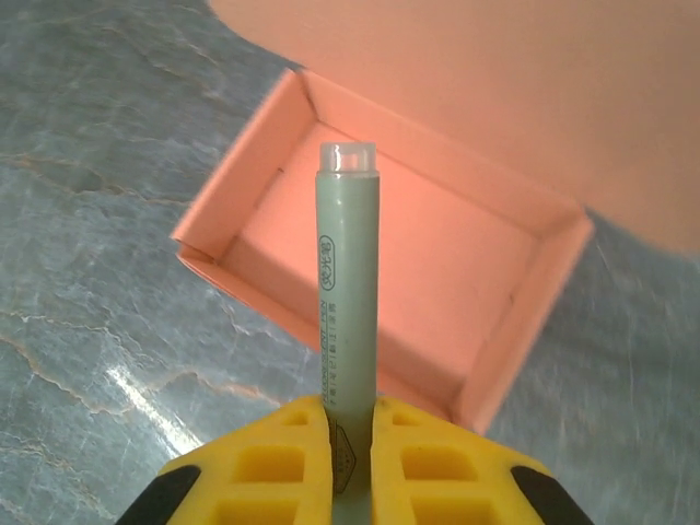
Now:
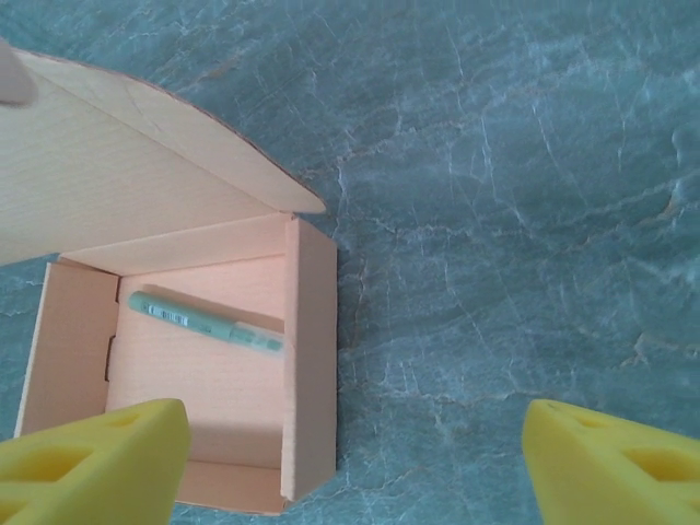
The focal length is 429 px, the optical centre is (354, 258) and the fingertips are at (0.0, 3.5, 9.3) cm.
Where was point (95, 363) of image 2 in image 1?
[257, 185]
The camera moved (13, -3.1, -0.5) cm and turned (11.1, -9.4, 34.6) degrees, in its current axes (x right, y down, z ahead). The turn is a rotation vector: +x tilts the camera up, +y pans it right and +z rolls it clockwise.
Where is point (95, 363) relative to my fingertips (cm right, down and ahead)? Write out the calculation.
Match in image 1: (257, 185)
Lens distortion: small
Without the rotation = (257, 185) rotated by (-11.1, 9.4, -34.6) degrees = (326, 310)
Parallax in x = 326 - 95 = 231 px
Pixels from centre = 326 - 354 = -28 px
Depth = (focal length · move right - pixels from centre · move ahead) / parallax = (429 · 13 - (-28) · (-0.5)) / 231 = (5577 - 14) / 231 = 5563 / 231 = 24.1 cm
Right of the camera ≈ -14.7 cm
Down from the camera ≈ 6.0 cm
Offset = (right, down, depth) - fingertips = (-14.7, 6.0, 24.1) - (0.0, 3.5, 9.3) = (-14.7, 2.5, 14.8) cm
Between the fingers? no
